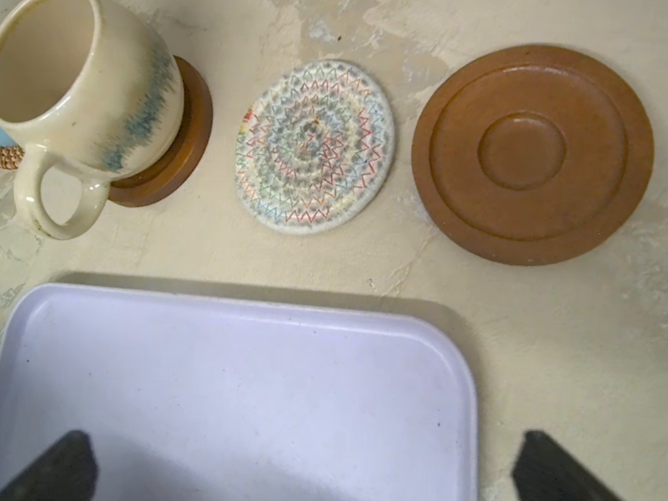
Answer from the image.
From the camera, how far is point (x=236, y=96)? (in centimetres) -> About 30.4 cm.
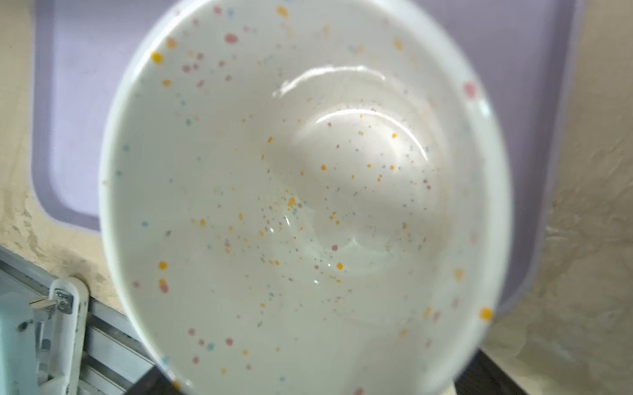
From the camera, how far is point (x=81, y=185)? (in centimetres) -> About 22.0 cm.
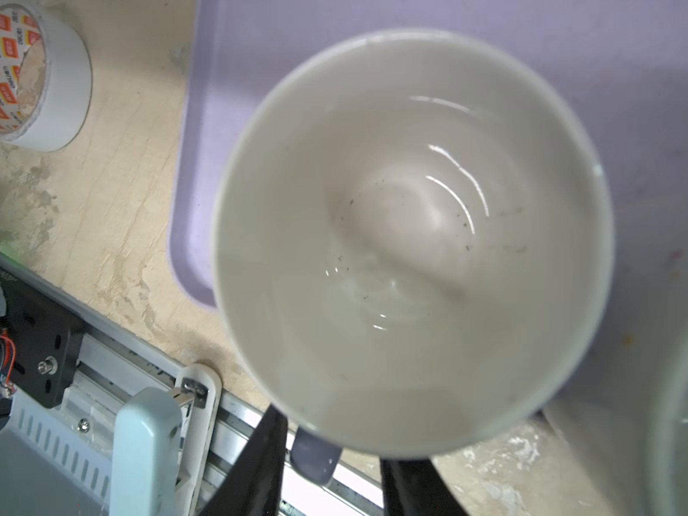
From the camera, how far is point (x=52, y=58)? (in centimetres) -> About 18.0 cm.
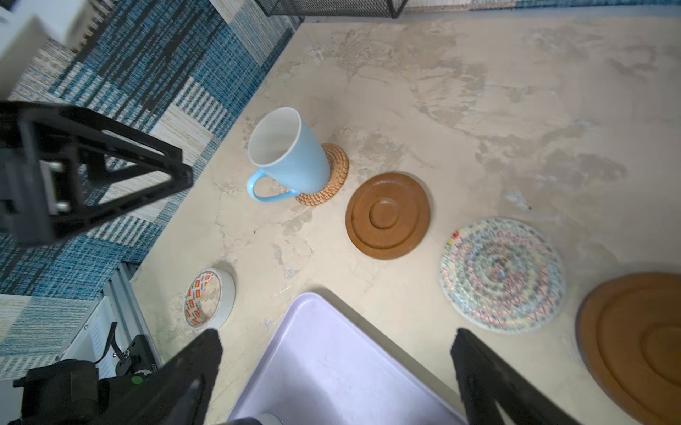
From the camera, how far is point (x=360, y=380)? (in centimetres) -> About 26.5 cm.
